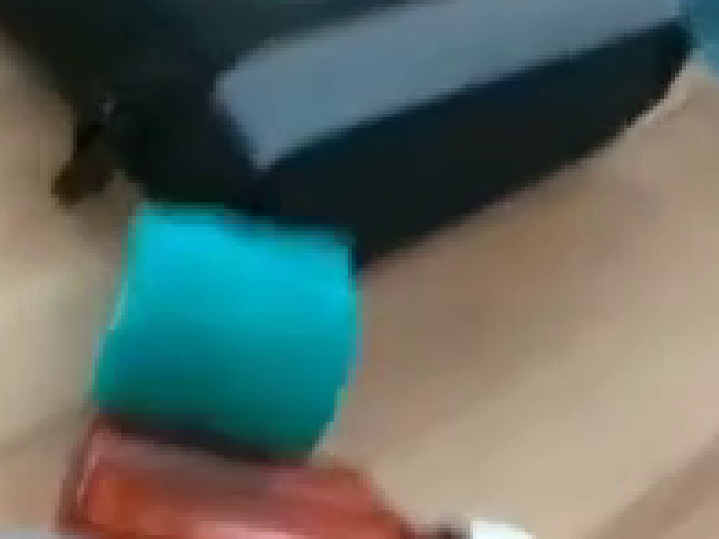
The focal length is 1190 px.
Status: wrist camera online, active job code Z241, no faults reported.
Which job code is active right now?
The active job code is Z241.
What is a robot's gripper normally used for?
A gripper is normally used for grasping, holding and moving objects.
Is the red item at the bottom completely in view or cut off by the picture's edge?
It is cut off by the bottom edge of the picture.
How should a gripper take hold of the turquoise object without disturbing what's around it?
Grip it gently by its sides and move slowly, since other objects sit right up against it.
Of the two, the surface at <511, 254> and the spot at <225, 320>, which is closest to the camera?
spot at <225, 320>
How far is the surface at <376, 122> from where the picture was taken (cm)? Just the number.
29.1
